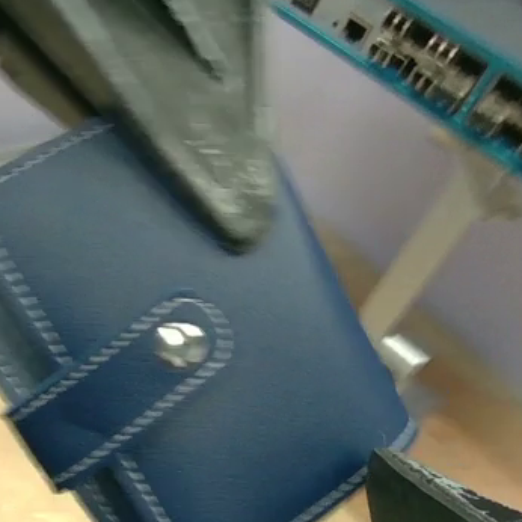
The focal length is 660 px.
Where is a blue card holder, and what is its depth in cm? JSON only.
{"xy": [184, 367], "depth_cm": 13.6}
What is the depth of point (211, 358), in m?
0.138
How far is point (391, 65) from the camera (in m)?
0.348
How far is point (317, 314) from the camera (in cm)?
14.4
